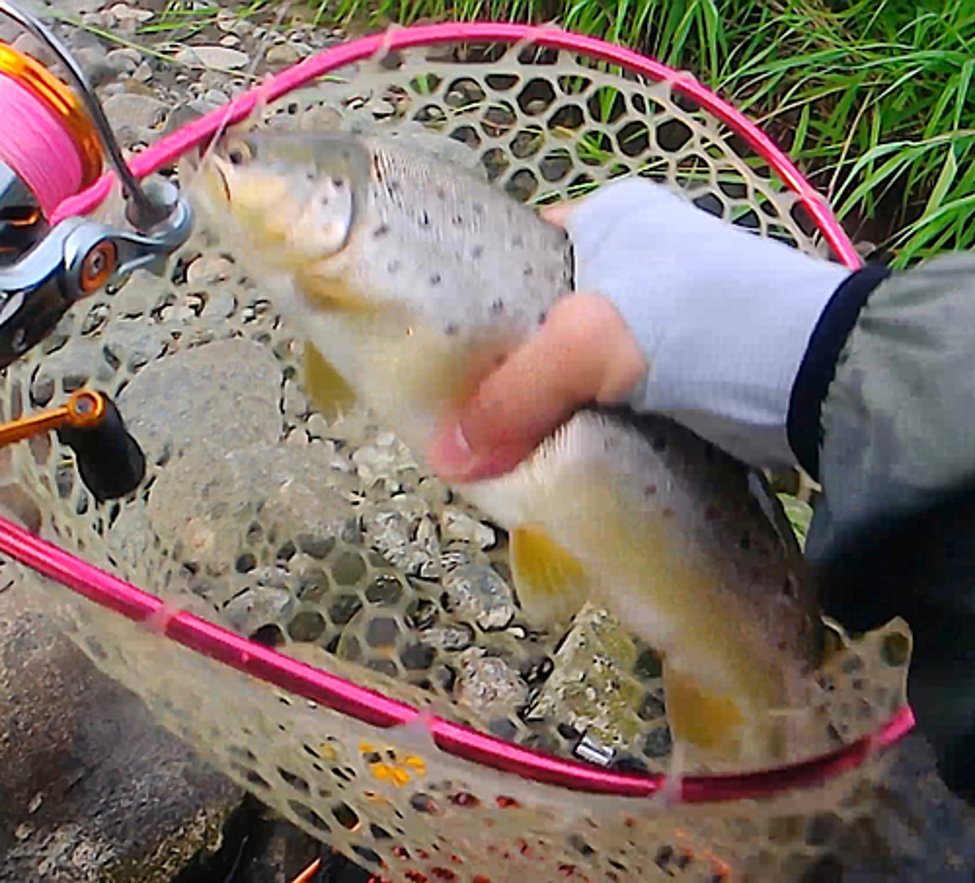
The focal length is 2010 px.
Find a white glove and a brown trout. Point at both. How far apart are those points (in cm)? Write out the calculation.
White glove: at (704, 312), depth ≈ 63.1 cm
Brown trout: at (584, 490), depth ≈ 67.8 cm
Gap in the image plane ≈ 6.7 cm
Depth gap = 67.8 - 63.1 = 4.7 cm
Distance = √(gap in the image plane² + depth gap²) = √(6.7² + 4.7²) = 8.2 cm
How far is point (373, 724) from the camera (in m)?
0.586
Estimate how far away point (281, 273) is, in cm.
69.6
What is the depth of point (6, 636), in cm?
77.8
